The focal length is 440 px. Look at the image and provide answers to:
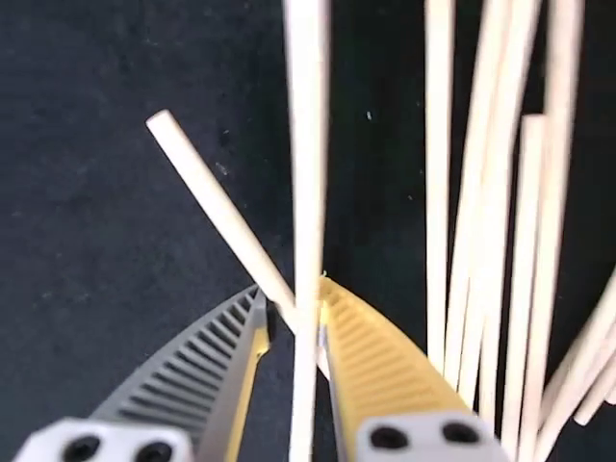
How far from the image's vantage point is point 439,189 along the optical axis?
5.02 inches

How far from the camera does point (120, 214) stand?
5.18 inches

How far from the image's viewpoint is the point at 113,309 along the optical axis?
147mm

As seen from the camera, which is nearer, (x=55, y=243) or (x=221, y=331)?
(x=221, y=331)

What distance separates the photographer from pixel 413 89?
0.115m

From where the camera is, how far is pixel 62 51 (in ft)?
0.364

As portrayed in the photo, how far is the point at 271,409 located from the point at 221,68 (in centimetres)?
12.4

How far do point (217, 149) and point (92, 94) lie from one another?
35 mm

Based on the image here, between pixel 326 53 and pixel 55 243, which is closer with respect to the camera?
pixel 326 53

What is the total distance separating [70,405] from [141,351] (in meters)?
0.041

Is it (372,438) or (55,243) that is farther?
(55,243)

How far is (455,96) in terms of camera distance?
0.381 ft

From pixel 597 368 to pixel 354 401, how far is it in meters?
0.122

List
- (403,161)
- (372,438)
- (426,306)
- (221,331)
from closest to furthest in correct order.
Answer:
(372,438), (221,331), (403,161), (426,306)

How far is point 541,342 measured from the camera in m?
0.152

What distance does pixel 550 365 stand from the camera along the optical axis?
6.27 inches

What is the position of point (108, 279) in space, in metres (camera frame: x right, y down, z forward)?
(-0.061, 0.017, 0.142)

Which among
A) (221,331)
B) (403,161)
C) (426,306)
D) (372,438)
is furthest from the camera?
(426,306)

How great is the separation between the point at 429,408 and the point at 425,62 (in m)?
0.082

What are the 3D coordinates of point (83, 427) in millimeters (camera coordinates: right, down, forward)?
(-36, 34, 73)

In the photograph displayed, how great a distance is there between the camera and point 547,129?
0.394ft

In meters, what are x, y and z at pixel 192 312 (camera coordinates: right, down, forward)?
(-0.035, 0.029, 0.148)

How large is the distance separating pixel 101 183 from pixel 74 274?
0.114 feet
